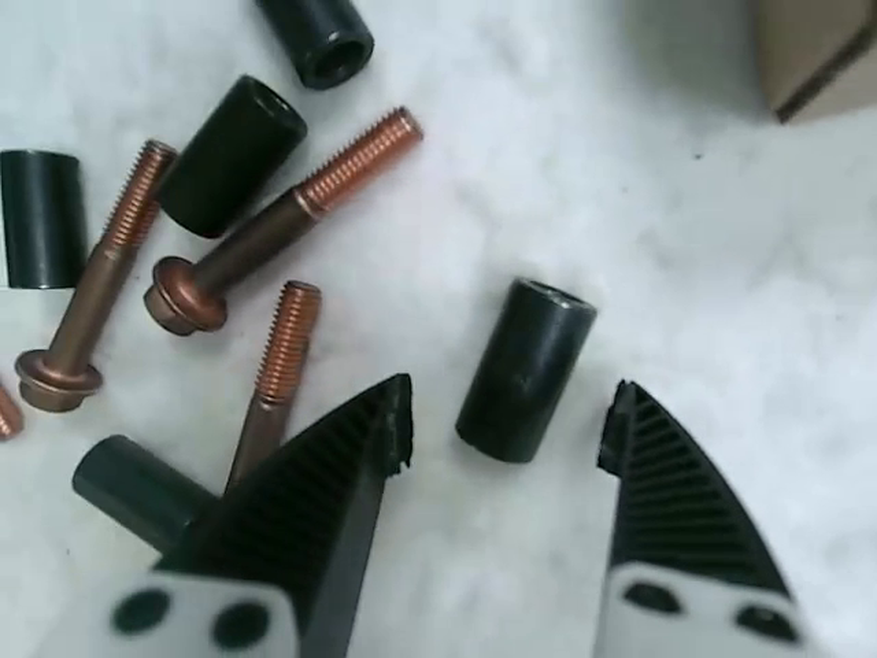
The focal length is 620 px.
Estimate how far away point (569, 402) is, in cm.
12.7
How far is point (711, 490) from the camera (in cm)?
9.8
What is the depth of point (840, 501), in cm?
11.3
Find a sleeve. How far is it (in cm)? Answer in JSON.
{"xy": [232, 154], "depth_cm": 13.0}
